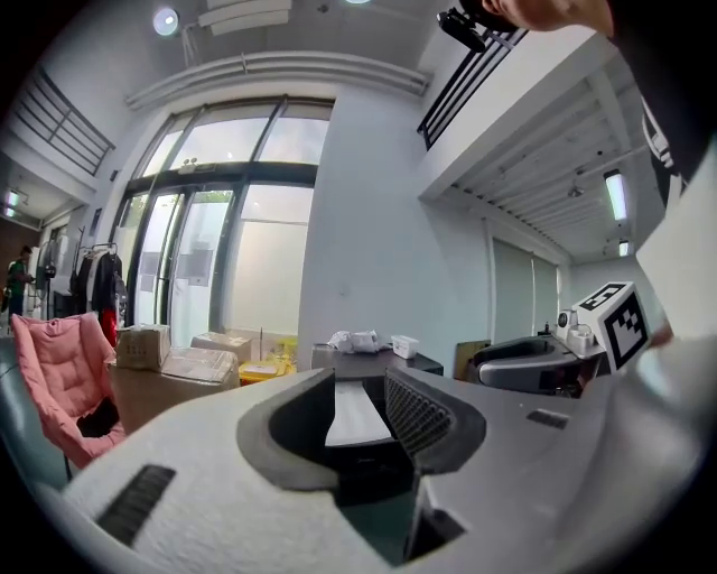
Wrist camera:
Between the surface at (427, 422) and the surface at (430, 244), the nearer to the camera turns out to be the surface at (427, 422).
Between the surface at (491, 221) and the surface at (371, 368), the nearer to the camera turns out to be the surface at (371, 368).
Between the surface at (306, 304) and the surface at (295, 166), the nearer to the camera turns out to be the surface at (306, 304).
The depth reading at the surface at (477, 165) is 1.4 m.
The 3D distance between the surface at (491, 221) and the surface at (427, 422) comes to 3.0 m.
